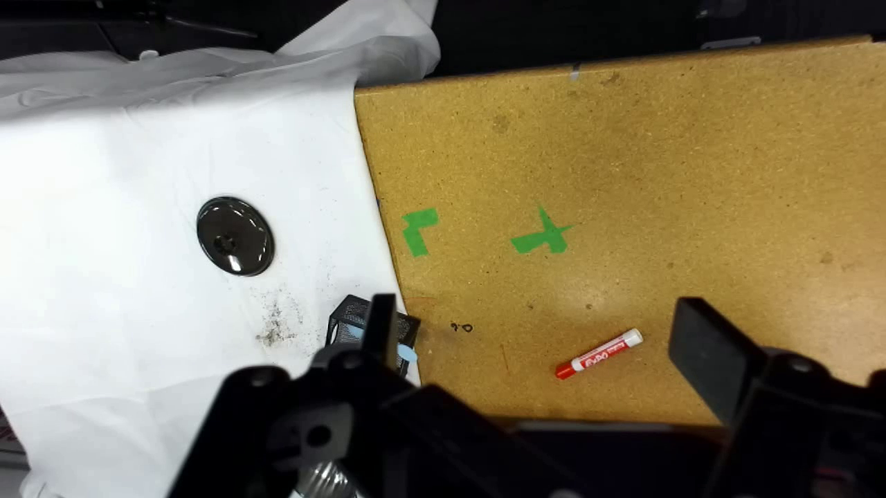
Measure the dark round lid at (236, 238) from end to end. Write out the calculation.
Real span ≈ 12.2 cm
Endpoints: (203, 205), (266, 268)
Apparent span = √((266 − 203)² + (268 − 205)²) = 89 px
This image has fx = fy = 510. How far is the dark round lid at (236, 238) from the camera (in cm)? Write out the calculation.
Depth = focal length × real span ÷ apparent span = 510 × 12.2 ÷ 89 = 69.9 cm
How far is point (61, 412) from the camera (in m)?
1.020
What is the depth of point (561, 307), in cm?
65.2
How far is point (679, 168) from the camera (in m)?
0.543
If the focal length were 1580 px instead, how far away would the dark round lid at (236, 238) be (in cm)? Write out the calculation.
Depth = focal length × real span ÷ apparent span = 1580 × 12.2 ÷ 89 = 216.6 cm
